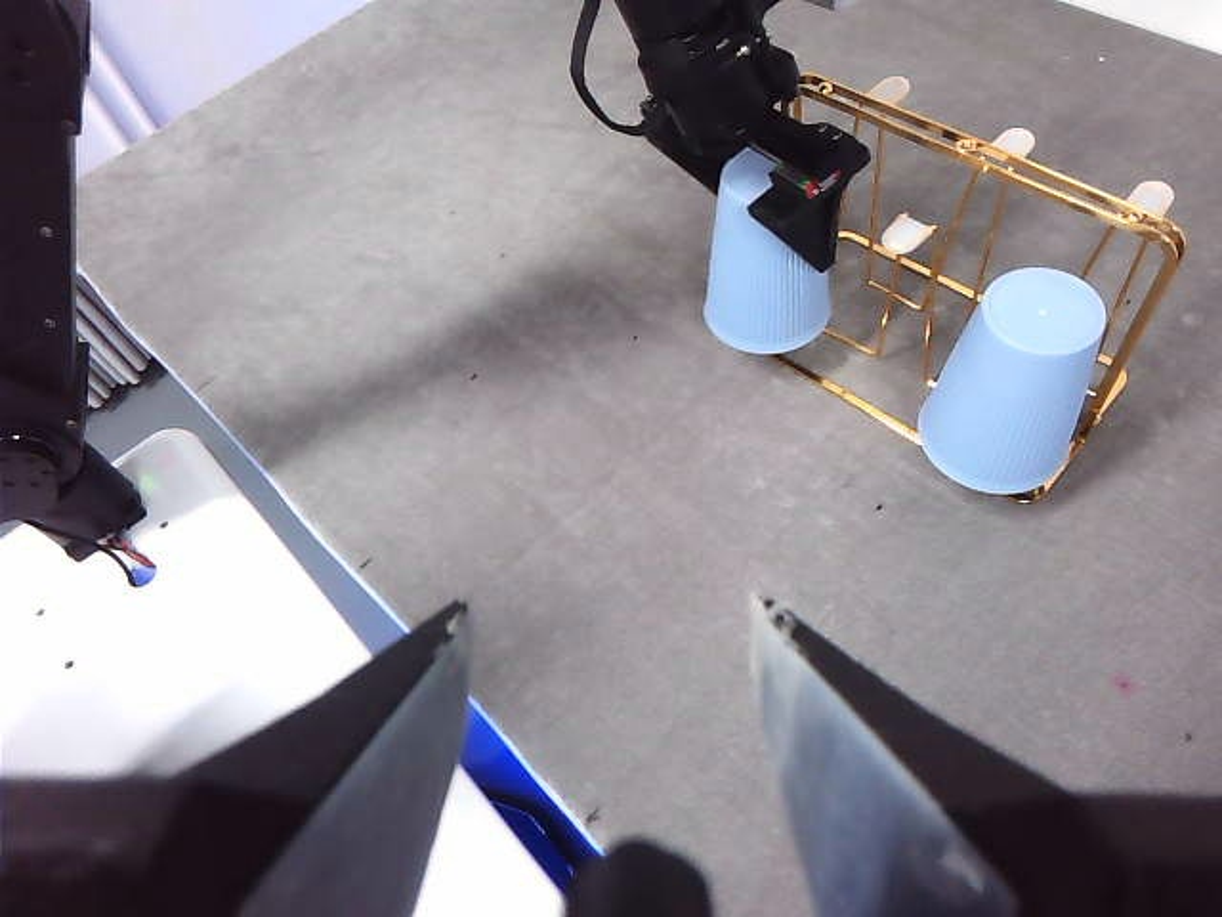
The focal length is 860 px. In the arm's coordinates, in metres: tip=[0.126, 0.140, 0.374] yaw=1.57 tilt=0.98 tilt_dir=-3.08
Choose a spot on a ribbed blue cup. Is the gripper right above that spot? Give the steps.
Ribbed blue cup: pixel (999, 419)
Spot straight below the gripper: (675, 861)
Error right in the picture ≈ 0.168 m
Error up in the picture ≈ 0.222 m
Picture right, in the arm's axes = (cos(yaw), sin(yaw)) = (cos(1.57), sin(1.57)) = (0.001, 1.000)
Picture up, in the arm's axes = (-sin(yaw), cos(yaw)) = (-1.000, 0.001)
Move = error right × picture right + error up × picture up = 0.168 × (0.001, 1.000) + 0.222 × (-1.000, 0.001) = (-0.222, 0.168) m
Target = tip + move = (0.126, 0.140) + (-0.222, 0.168) = (-0.096, 0.308) m
Length of the move = √((-0.222)² + 0.168²) = 0.278 m
Lined up (within 0.02 m)? 0.278 ≥ 0.02, so no
